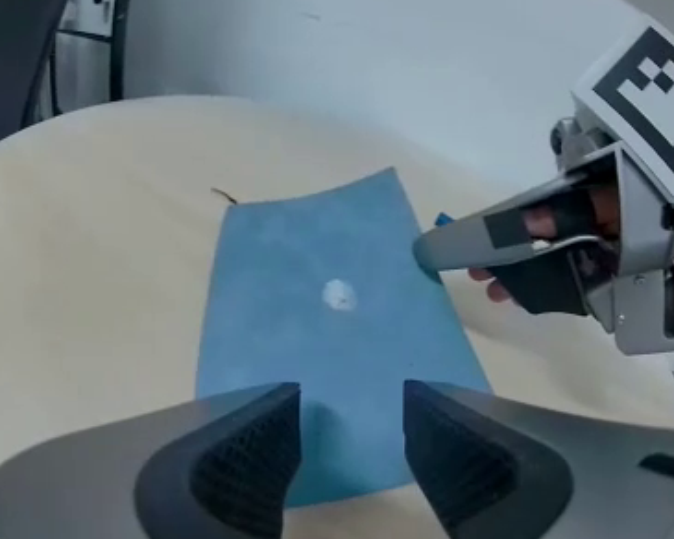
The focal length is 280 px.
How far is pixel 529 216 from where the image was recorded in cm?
12.1

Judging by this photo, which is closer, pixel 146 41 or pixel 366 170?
pixel 366 170

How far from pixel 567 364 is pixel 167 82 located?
1664 millimetres

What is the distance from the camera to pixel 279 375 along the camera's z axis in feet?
0.488

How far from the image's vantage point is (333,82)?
2.494ft

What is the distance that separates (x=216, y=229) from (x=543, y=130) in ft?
2.625

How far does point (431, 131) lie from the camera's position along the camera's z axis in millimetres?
711

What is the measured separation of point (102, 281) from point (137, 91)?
1.709m

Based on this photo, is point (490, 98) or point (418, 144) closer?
point (490, 98)

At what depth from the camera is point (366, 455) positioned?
0.125 meters

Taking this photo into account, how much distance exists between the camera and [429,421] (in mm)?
84

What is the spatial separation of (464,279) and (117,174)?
37.4 centimetres

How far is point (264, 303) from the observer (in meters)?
0.170

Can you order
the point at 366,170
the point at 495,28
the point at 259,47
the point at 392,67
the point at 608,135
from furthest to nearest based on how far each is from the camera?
the point at 259,47
the point at 392,67
the point at 495,28
the point at 366,170
the point at 608,135

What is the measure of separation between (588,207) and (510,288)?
0.079 metres

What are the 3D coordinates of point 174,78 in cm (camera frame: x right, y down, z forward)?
(-77.1, -86.6, 103.5)

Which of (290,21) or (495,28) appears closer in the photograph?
(495,28)

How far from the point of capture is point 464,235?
0.480 feet

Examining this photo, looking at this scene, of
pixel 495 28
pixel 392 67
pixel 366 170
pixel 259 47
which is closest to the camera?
pixel 366 170

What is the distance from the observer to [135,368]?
12.7cm

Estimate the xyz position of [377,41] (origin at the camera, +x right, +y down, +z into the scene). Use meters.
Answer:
(0.105, -0.650, 0.642)

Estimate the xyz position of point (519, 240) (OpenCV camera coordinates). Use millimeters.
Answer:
(93, -14, 125)

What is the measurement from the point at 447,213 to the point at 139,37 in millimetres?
1748
